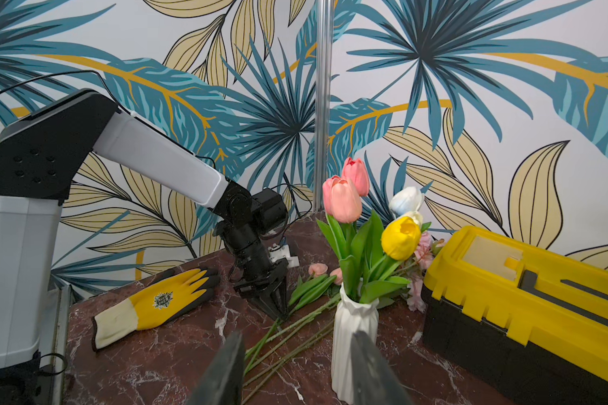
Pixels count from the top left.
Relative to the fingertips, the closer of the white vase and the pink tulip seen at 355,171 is the pink tulip.
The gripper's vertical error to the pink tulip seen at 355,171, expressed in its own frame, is 32 millimetres down.
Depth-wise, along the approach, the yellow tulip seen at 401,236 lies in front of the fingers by 146 millimetres.
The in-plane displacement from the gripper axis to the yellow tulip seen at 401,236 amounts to 95 millimetres right and 61 millimetres down.
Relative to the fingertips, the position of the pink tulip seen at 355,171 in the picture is higher.
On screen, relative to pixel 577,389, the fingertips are higher.
